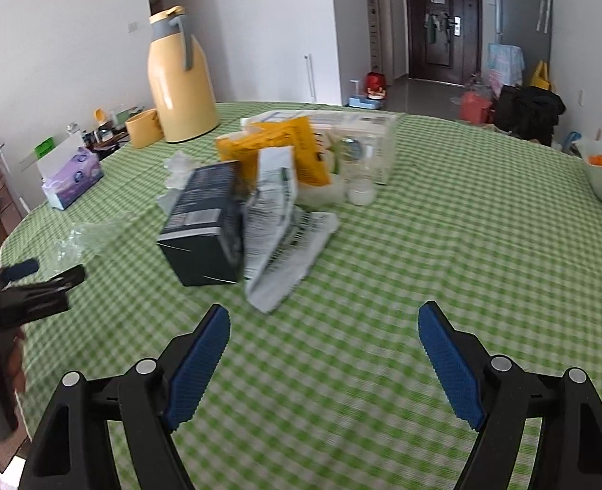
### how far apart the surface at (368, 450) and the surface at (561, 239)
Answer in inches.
~12.1 inches

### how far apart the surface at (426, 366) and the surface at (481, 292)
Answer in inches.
~3.5 inches

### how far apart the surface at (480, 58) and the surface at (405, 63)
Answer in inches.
~49.7 inches

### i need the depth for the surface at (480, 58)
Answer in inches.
~123.1 inches

